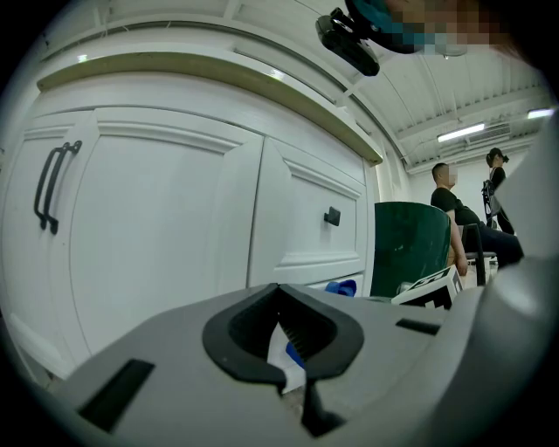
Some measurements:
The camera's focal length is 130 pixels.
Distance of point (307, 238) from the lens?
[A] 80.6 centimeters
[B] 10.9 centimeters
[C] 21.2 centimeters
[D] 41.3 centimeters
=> C
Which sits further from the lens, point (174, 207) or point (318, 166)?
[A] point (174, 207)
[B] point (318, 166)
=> B
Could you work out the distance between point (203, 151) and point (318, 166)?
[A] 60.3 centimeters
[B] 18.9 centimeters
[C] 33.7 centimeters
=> B
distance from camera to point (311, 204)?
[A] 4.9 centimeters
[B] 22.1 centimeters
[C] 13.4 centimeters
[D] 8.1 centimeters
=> B
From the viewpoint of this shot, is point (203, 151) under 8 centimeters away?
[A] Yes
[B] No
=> B
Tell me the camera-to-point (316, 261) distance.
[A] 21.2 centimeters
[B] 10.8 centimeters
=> A
